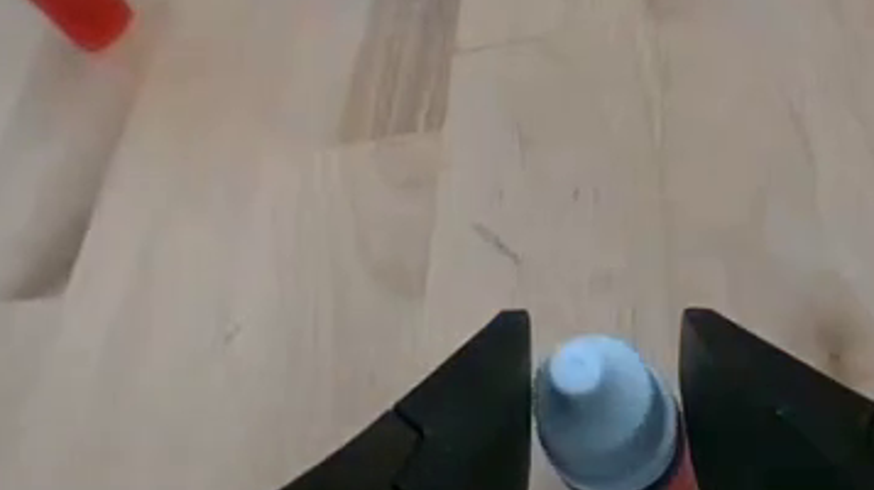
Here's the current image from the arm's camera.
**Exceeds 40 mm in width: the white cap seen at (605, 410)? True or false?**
false

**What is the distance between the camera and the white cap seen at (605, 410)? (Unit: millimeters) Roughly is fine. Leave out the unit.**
95

